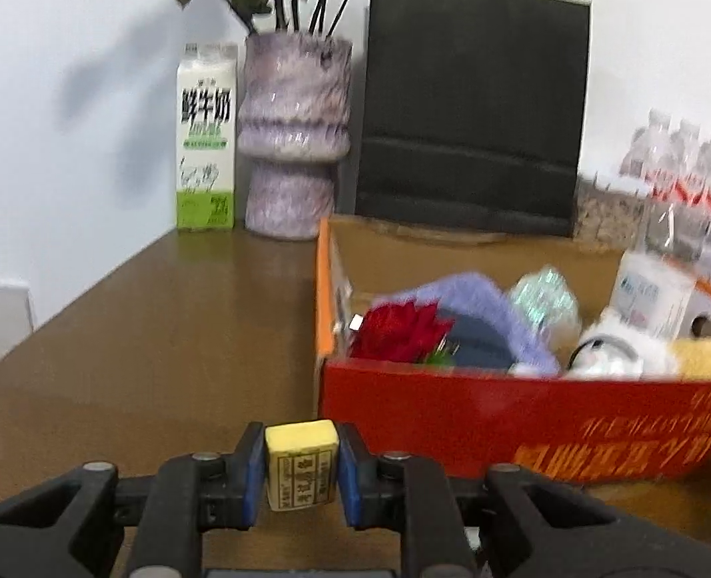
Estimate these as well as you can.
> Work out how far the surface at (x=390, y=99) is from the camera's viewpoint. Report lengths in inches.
20.7 inches, roughly.
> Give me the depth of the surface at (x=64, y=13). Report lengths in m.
I'd estimate 0.589 metres.
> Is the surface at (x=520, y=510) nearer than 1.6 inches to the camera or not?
nope
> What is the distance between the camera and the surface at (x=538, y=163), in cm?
It's roughly 53.3 centimetres from the lens.
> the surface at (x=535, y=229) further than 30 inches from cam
nope
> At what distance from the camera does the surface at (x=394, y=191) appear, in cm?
Around 55.6 centimetres.
